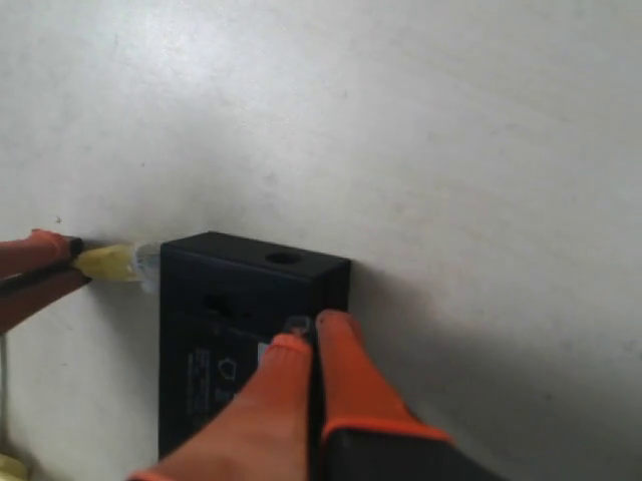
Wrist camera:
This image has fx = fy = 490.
Prompt: What's the spatial distance between the surface at [20, 269] and the surface at [243, 187] in mm? A rough figure will do. Write numbers in words.
Response: Seventy-six millimetres.

Prompt: Please identify which of the surface at [20, 269] and the surface at [378, 391] is nearest the camera.
Response: The surface at [378, 391].

Prompt: How far from the surface at [329, 31] is the surface at [566, 307] in mm? A rough figure will do. Write numbers in words.
Response: Eighty-nine millimetres.

